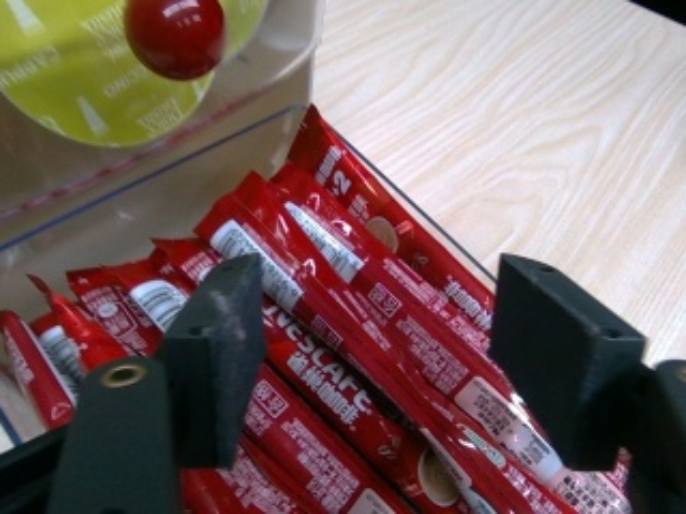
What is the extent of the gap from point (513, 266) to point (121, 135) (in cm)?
8.9

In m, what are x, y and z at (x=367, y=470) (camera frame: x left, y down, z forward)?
(-0.006, 0.054, 0.117)

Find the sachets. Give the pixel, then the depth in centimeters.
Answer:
(346, 322), 12.1 centimeters

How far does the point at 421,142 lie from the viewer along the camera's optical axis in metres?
0.29

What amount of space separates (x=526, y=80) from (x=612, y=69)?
8.3 cm

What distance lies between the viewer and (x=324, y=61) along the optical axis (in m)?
0.33

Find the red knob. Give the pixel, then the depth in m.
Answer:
[172,33], 0.078 m

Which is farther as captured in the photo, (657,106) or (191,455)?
(657,106)

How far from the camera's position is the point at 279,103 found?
0.15 metres

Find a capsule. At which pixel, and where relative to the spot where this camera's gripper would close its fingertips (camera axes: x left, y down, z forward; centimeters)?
(78, 86), offset (6.2, -4.2, -2.1)

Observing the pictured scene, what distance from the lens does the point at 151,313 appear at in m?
0.12

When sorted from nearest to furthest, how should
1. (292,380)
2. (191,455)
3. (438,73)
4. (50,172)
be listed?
(191,455) → (50,172) → (292,380) → (438,73)

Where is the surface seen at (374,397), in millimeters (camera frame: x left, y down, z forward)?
(-8, 37, 122)

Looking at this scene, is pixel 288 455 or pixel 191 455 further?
pixel 288 455

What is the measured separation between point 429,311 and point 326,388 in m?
0.04

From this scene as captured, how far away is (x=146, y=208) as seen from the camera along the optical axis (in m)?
0.14

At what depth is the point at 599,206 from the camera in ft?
0.89

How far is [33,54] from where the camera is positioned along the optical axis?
0.09 m

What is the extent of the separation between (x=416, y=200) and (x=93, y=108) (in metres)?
0.19

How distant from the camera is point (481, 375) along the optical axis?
126 mm
